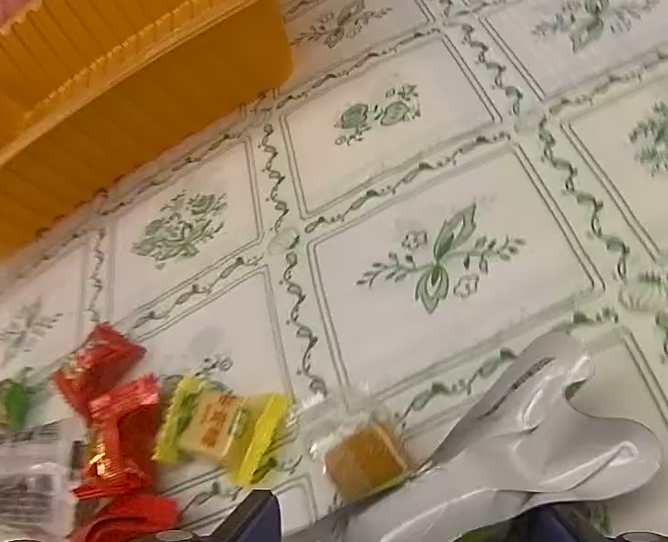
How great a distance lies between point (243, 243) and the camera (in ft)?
0.906

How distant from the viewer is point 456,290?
8.38 inches

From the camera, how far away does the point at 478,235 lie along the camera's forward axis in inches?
8.73

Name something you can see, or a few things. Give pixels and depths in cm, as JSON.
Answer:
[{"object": "crumpled silver foil bag", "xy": [497, 469], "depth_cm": 15.1}, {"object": "small brown candy", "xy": [368, 465], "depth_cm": 17.5}]

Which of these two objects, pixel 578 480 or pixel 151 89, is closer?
pixel 578 480

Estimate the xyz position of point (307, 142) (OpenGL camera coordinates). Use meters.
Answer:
(-0.012, 0.056, -0.296)

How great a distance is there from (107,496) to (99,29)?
0.353 meters

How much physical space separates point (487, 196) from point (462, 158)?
2.4 centimetres

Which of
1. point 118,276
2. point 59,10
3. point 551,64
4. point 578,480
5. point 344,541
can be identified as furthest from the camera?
point 59,10

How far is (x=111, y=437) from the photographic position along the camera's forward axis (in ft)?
0.738

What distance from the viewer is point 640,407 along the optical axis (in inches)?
6.42

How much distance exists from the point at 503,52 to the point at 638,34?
0.057 meters

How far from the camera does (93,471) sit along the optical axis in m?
0.221

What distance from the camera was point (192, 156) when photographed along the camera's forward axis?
33.5 centimetres

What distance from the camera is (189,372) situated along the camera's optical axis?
0.822ft

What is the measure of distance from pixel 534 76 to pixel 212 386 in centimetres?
16.9

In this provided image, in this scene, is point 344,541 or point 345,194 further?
point 345,194

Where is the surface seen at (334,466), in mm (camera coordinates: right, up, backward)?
(0, -52, -179)
